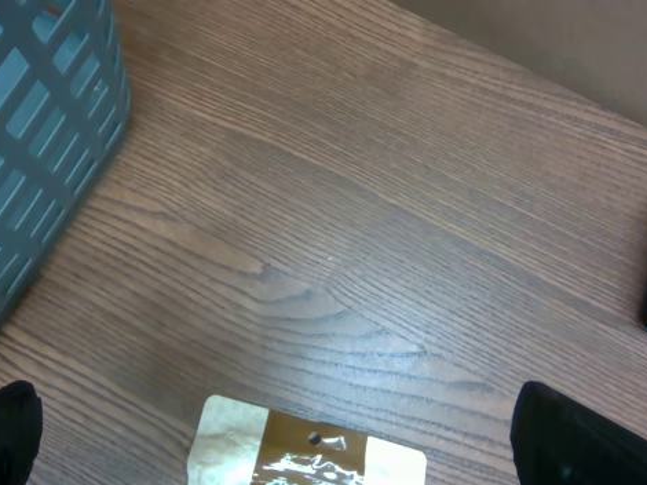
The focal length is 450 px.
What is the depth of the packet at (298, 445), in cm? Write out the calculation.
Physical span ≈ 14.0 cm
Opposite edges: (193, 445), (399, 445)
Apparent span = 399 − 193 = 206 px
Depth = focal length × physical span / apparent span = 450 × 14.0 / 206 = 30.6 cm
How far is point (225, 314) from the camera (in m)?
0.320
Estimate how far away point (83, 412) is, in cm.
30.1
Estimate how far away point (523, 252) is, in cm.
34.2
